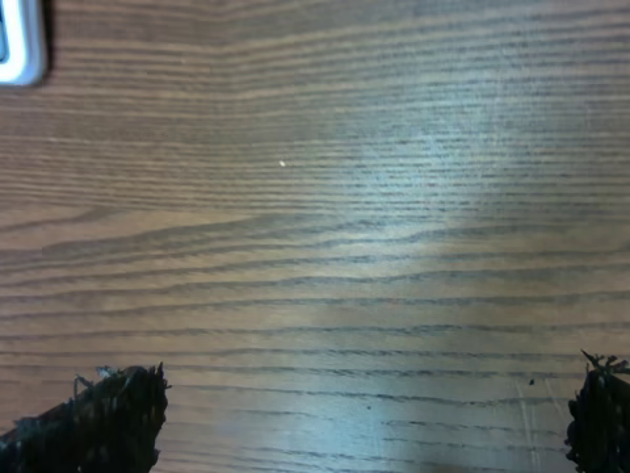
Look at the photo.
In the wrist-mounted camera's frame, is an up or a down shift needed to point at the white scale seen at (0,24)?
Up
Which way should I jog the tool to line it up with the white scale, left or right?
Left
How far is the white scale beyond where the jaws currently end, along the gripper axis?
12.4 cm
